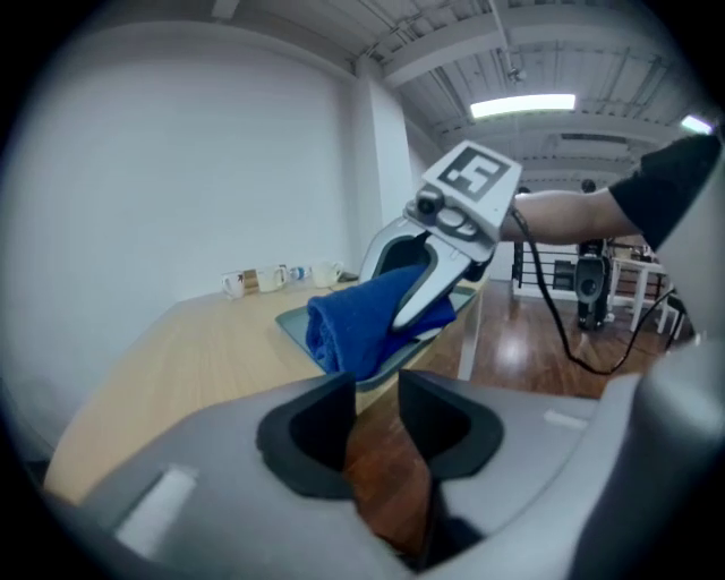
Compared to pixel (472, 375), how much farther from the lens is pixel (501, 269)? (in centimeters) Format: JSON
Answer: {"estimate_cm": 189.0}
Find the distance between the cloth at pixel (357, 317) and pixel (477, 179). (in centimeters) Format: JSON
Answer: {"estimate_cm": 15.6}
Please verify whether the lens is less than 5cm from the cloth at pixel (357, 317). Format: JSON
Answer: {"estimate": false}
Does pixel (403, 301) fall at a range of less than 6cm from the camera? Format: JSON
Answer: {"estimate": false}
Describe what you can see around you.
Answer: A light wooden table stands by a white wall, with some mugs towards the back and a tray near its edge. Another gripper with a black-and-white marker, next to a person's arm, is holding a blue cloth over the tray. Behind it is a room with a wooden floor, ceiling lights and some equipment.
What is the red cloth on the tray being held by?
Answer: The cloth is blue; a gripper holds it.
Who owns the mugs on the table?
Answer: Can't tell from the photo.
